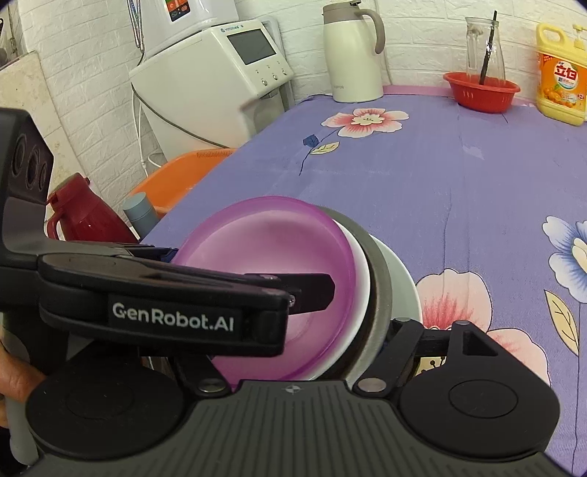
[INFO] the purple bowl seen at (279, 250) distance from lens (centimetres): 15
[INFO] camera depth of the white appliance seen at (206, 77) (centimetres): 58
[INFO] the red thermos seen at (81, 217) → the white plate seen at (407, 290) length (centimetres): 48
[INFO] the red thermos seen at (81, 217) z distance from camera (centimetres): 36
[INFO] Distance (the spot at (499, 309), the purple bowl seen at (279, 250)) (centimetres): 16
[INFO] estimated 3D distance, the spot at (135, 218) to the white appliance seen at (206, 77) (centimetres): 40
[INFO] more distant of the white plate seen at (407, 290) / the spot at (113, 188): spot at (113, 188)
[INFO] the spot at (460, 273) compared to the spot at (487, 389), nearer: spot at (487, 389)
